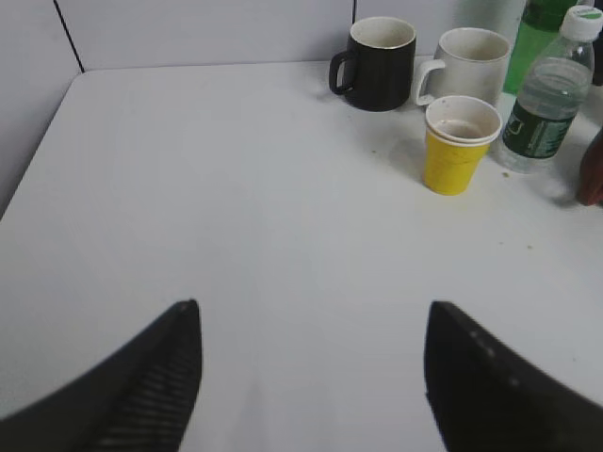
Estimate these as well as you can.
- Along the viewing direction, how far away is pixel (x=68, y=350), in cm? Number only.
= 36.7
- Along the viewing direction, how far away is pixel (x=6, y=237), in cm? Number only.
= 44.7
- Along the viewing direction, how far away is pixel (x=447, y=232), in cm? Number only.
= 45.1
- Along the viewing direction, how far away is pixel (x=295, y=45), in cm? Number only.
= 66.5
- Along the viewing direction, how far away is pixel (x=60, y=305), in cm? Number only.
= 39.5
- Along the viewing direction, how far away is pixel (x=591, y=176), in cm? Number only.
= 44.6
